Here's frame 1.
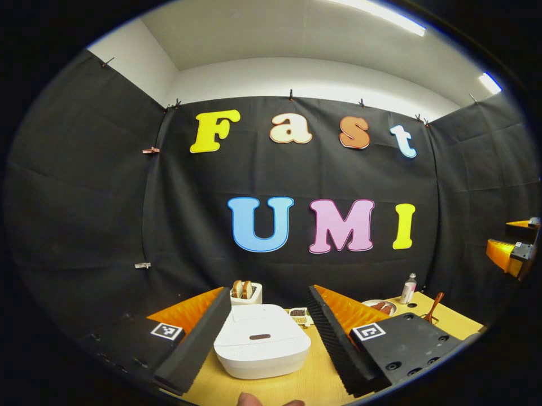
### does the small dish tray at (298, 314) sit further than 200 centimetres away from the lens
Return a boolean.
False

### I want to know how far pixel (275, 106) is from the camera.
Roughly 95.5 centimetres.

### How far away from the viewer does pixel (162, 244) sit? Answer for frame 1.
Roughly 84.7 centimetres.

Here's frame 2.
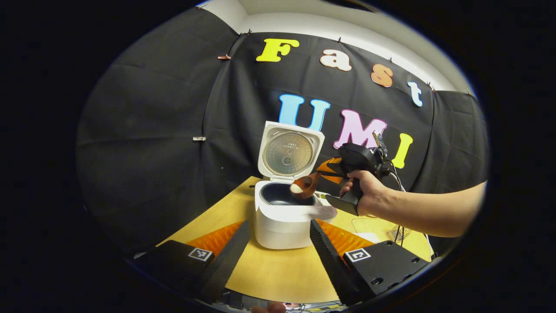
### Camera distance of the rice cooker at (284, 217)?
Roughly 31.4 centimetres.

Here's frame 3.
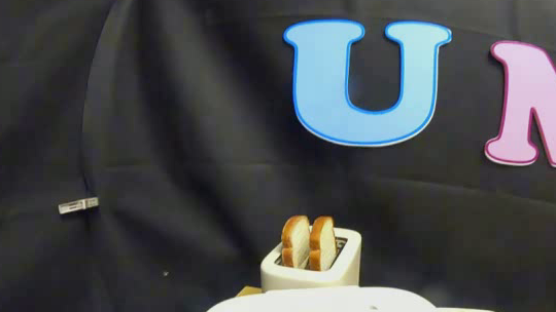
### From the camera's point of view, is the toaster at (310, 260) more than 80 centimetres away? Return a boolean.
False

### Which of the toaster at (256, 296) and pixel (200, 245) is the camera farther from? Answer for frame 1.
Pixel (200, 245).

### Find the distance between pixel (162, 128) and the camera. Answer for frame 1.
Roughly 92.5 centimetres.

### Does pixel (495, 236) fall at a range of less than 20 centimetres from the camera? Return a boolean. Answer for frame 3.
False

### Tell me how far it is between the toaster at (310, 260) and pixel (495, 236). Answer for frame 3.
Roughly 38.8 centimetres.

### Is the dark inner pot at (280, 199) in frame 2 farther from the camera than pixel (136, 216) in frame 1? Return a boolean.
False

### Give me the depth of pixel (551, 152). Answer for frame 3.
Roughly 48.1 centimetres.

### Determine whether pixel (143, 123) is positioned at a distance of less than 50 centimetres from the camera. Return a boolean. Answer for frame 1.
False

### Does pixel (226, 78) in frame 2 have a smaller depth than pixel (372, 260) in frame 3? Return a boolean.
False

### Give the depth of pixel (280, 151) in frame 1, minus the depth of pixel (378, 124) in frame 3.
31.3 centimetres.

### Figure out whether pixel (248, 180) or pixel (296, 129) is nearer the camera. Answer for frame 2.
Pixel (296, 129).

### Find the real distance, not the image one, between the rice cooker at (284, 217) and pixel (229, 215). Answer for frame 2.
Roughly 30.7 centimetres.

